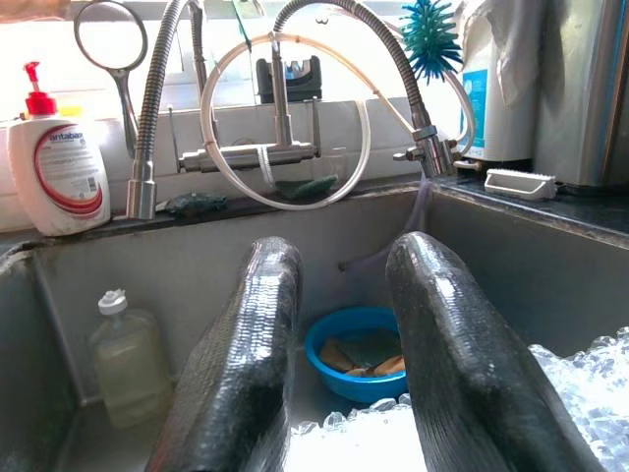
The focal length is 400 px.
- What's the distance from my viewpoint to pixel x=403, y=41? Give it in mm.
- 422 mm
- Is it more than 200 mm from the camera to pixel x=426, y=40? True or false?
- true
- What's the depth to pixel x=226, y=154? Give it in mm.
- 511 mm
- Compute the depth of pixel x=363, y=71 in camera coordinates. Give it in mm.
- 511 mm
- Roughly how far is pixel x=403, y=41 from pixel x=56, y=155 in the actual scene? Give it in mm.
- 409 mm
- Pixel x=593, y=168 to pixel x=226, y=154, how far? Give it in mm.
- 433 mm
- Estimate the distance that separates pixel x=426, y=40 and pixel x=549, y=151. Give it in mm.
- 209 mm
